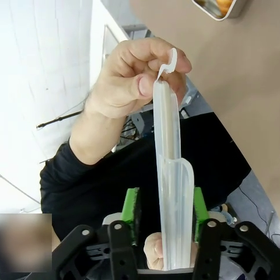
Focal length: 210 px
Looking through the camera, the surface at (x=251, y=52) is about 397 mm away.
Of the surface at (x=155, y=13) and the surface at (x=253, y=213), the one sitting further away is the surface at (x=253, y=213).
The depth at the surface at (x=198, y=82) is 596 mm.
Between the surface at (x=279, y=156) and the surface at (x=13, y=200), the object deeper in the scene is the surface at (x=13, y=200).
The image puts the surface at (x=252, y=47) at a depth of 386 mm.
